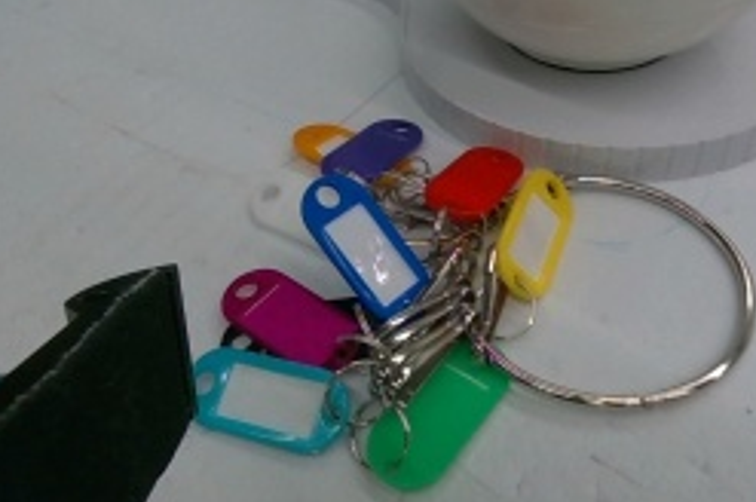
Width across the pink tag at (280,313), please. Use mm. 22 millimetres
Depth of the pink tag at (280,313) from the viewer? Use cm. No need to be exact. 19 centimetres
